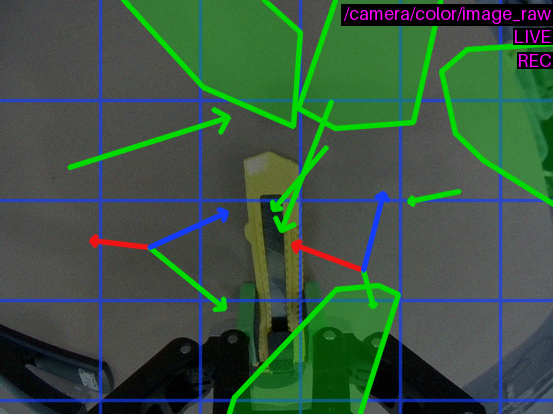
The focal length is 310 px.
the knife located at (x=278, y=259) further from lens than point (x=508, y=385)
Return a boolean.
false
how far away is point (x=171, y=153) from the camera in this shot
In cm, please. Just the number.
13
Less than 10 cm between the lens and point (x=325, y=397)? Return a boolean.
true
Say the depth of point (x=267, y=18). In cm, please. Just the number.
11
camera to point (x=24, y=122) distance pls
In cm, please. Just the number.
12
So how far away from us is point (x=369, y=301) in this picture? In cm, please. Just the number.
17
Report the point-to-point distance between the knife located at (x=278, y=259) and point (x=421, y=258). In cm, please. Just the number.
8
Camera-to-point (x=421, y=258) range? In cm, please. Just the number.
16
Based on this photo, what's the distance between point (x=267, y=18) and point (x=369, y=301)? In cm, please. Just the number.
15
